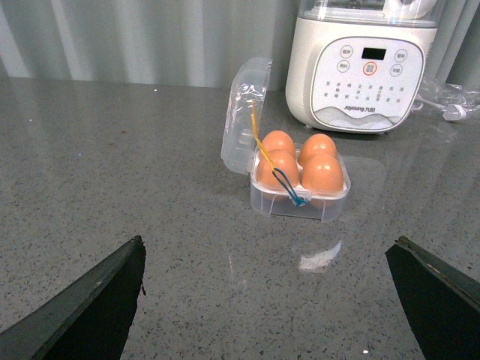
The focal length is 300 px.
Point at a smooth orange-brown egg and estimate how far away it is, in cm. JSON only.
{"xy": [319, 142], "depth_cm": 33.0}
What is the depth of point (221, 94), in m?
0.69
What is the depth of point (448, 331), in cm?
7.7
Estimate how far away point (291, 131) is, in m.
0.51
